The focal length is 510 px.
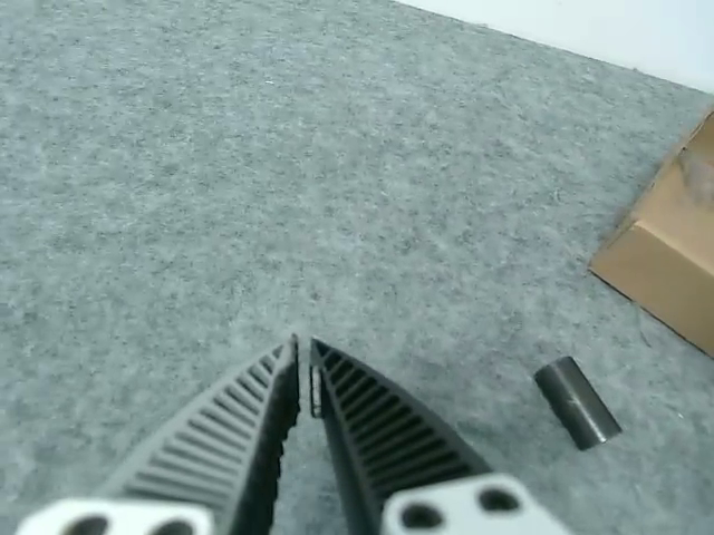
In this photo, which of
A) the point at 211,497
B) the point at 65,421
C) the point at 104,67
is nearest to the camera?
the point at 211,497

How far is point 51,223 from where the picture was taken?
197 millimetres

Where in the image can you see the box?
[664,261]

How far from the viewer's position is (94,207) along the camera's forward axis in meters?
0.202

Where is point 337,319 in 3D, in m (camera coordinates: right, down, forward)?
(-0.005, 0.021, 0.201)

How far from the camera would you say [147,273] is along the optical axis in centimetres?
19.5

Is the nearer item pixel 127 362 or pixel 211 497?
pixel 211 497

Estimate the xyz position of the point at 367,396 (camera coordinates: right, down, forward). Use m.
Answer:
(0.004, 0.028, 0.109)

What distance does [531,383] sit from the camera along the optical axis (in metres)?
0.206

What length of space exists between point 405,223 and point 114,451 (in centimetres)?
14.3

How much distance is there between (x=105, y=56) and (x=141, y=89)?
2.3 cm

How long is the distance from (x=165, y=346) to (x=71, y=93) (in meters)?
0.123

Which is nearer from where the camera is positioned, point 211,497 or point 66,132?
point 211,497

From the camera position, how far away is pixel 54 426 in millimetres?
165

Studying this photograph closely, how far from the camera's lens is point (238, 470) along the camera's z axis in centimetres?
8.6

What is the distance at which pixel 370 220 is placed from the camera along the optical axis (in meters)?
0.224

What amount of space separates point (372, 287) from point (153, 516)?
0.147 metres

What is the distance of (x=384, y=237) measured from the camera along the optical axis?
0.222 meters
